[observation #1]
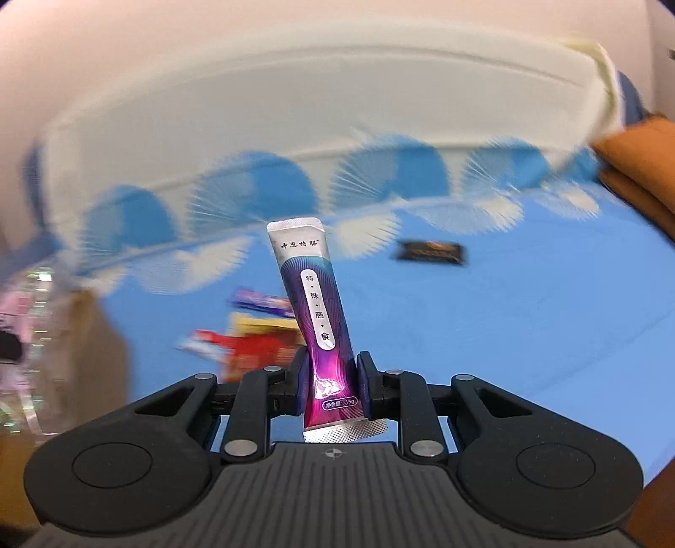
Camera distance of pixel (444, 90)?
Roughly 55.0 cm

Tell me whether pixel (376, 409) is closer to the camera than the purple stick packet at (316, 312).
Yes

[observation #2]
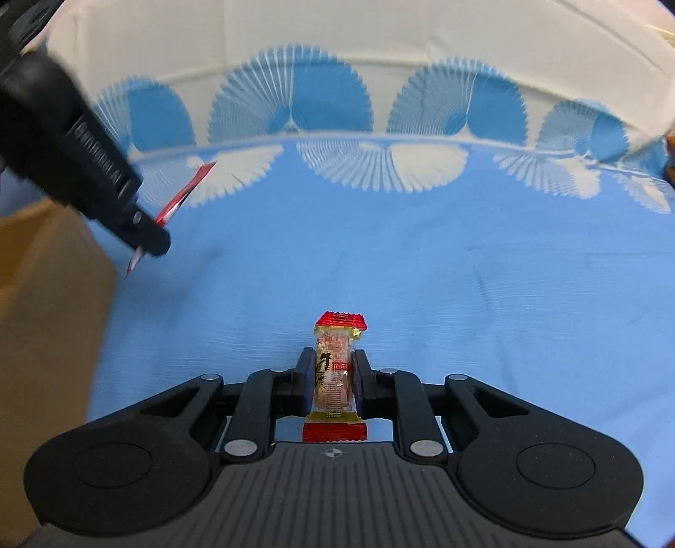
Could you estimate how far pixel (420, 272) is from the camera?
Roughly 29.9 cm

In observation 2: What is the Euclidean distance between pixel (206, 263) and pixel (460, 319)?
Roughly 26.2 cm

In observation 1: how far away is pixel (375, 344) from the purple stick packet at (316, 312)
Roughly 25.5 cm

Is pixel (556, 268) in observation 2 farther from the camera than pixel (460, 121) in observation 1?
No

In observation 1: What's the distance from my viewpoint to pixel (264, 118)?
Roughly 53.6 cm

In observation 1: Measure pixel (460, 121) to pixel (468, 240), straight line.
Roughly 28.1 cm

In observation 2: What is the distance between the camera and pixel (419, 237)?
Roughly 33.2 cm

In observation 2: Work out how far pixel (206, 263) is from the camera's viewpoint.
Roughly 32.4 cm

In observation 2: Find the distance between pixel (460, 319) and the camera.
Roughly 26.0 cm

